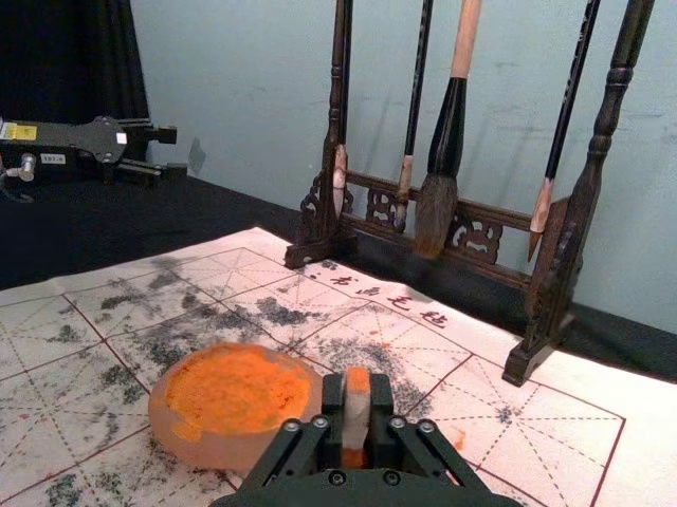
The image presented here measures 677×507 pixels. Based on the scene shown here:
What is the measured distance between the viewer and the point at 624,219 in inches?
14.60

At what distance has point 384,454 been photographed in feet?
0.43

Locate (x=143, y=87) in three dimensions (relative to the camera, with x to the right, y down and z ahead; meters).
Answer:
(-0.434, -0.376, 0.931)

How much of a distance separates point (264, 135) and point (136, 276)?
0.36m

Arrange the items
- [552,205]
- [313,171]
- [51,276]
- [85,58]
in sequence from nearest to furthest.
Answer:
[552,205] → [51,276] → [313,171] → [85,58]

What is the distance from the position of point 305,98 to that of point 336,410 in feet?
1.80

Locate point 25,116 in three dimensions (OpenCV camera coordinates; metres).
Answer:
(-0.643, -0.285, 0.857)

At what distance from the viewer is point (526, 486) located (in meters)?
0.21

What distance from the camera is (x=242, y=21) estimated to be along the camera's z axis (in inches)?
26.22

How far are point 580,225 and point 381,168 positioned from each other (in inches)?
11.83

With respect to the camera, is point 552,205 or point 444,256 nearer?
point 552,205

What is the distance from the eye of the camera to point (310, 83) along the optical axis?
0.60 m

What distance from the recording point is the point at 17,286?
38.1 cm

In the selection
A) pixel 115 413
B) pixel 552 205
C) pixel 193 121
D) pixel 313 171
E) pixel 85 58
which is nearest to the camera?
pixel 115 413

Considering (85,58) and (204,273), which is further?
(85,58)

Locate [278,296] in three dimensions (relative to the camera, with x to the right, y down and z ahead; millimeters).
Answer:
(-54, 40, 395)

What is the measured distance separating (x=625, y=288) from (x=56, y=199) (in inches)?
30.36

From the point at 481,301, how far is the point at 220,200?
473 millimetres

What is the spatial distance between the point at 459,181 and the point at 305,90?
10.94 inches

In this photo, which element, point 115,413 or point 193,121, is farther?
point 193,121

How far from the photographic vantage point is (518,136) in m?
0.42

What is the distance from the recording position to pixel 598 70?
0.36m

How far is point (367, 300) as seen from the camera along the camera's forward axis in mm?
384
